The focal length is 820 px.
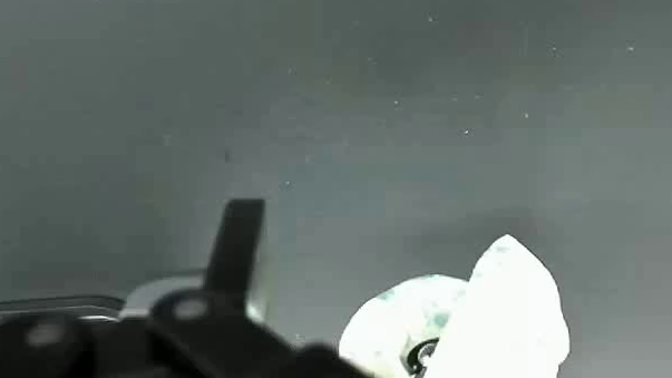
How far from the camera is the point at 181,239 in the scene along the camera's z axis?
0.730 meters

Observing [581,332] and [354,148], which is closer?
[354,148]

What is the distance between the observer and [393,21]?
1.846 feet

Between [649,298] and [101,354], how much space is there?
64.3cm

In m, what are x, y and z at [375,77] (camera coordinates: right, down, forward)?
(0.028, -0.082, 0.594)

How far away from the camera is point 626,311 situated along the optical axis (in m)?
0.695

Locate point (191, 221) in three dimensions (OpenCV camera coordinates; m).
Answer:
(-0.126, 0.028, 0.714)

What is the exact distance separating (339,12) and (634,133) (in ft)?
0.752

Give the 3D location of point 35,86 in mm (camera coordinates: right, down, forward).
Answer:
(-240, -82, 649)

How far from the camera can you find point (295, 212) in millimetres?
687

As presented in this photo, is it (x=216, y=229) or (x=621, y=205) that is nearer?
(x=621, y=205)

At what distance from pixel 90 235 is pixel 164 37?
23.2 cm

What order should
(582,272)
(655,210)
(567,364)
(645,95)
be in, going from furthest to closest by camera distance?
(567,364)
(582,272)
(655,210)
(645,95)

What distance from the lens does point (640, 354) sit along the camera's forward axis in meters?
0.724

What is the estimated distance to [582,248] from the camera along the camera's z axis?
2.167 feet

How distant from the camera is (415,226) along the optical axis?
2.216 feet

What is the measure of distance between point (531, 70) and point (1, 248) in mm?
516

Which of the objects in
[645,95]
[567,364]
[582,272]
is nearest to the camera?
[645,95]

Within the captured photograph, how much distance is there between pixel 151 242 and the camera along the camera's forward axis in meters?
0.738

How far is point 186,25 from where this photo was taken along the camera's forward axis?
591 millimetres

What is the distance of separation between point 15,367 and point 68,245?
69.0cm

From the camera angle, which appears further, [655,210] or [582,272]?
[582,272]

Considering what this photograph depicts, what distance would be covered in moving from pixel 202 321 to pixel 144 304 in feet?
2.262
